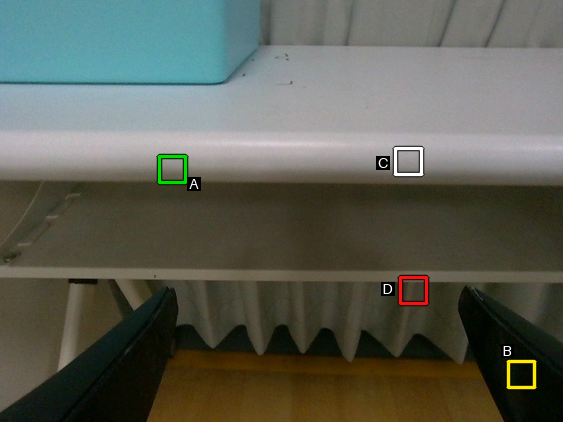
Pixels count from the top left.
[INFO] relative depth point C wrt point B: 107 mm.
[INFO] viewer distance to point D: 822 mm.
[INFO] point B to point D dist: 801 mm.
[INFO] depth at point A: 185 mm.
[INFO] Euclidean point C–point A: 124 mm.
